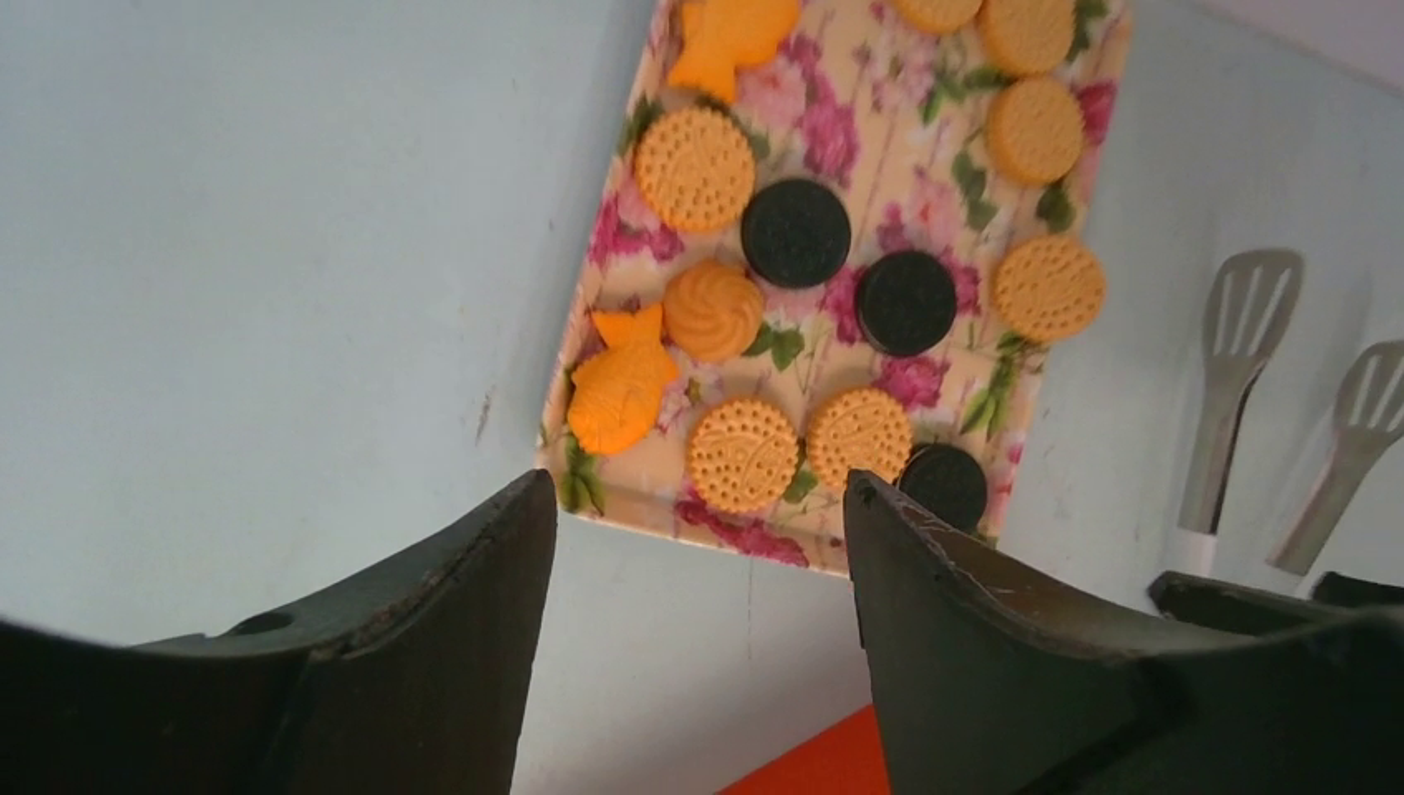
- Would the black cookie @ x=797, y=232 go between two walls 11 cm apart?
- yes
- What is the true 3D distance from the floral tray @ x=860, y=111 to the black cookie @ x=797, y=232? Use a full sentence.
- distance from the floral tray @ x=860, y=111 to the black cookie @ x=797, y=232 is roughly 6.6 cm
